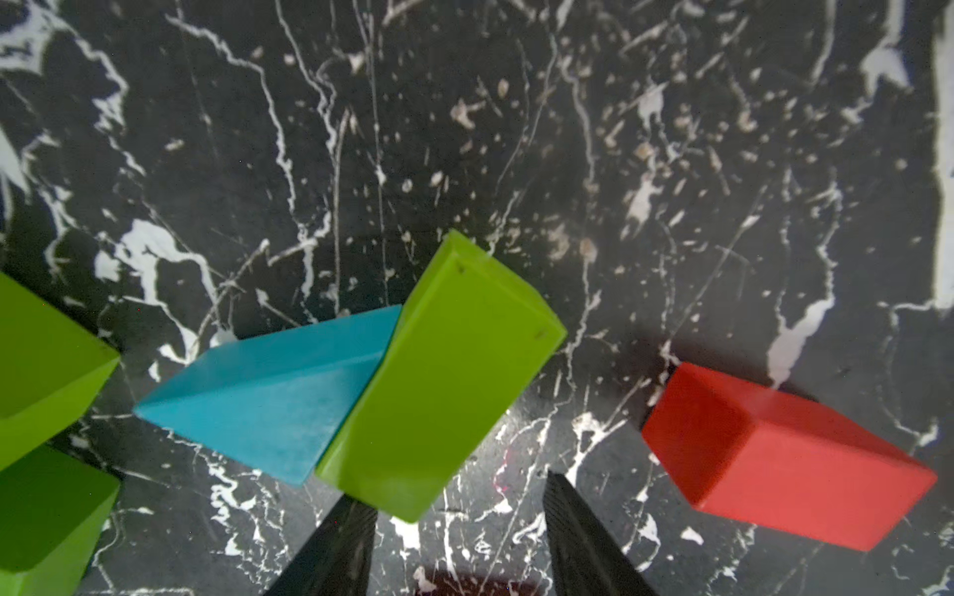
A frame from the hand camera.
**Question:** How far am I from the teal triangle at <268, 393>, measured at the fingertips, in centimetres? A rough figure will do.
**Answer:** The distance separating the teal triangle at <268, 393> from the fingertips is 6 centimeters.

